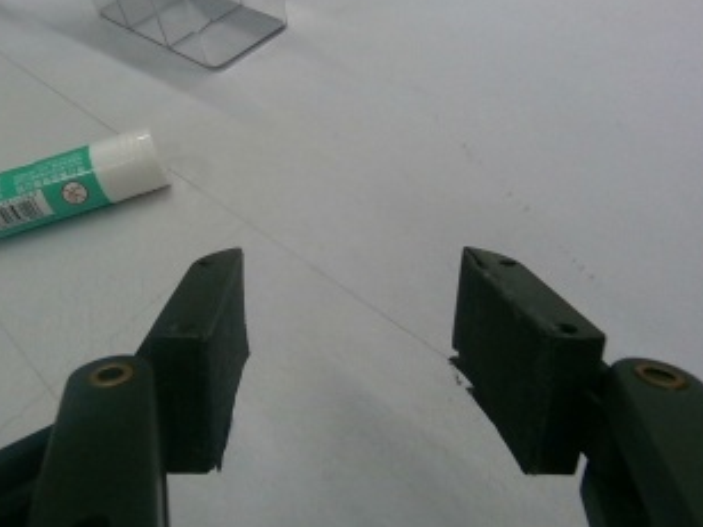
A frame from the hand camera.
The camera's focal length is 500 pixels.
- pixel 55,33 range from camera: 30.0 cm.
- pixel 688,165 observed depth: 20.5 cm.
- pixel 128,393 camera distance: 6.2 cm.
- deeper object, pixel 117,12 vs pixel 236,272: Pixel 117,12.
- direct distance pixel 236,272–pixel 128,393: 3.6 cm.
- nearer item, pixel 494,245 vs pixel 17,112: Pixel 494,245.
